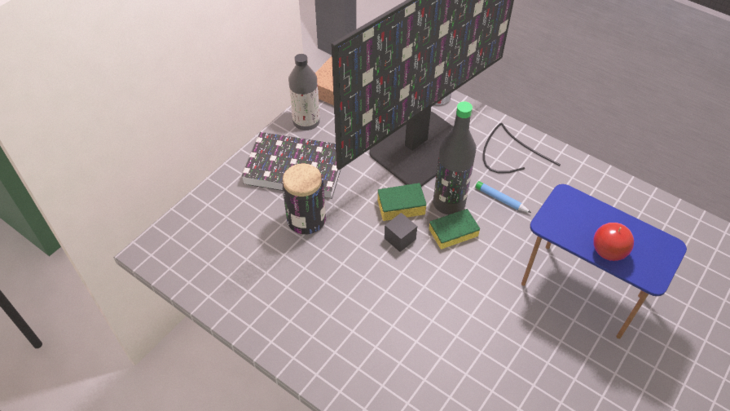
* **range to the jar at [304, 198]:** 143 centimetres.
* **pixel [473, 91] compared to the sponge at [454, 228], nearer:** The sponge at [454, 228].
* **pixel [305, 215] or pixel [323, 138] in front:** Pixel [305, 215].
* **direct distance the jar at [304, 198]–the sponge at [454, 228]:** 34 centimetres.
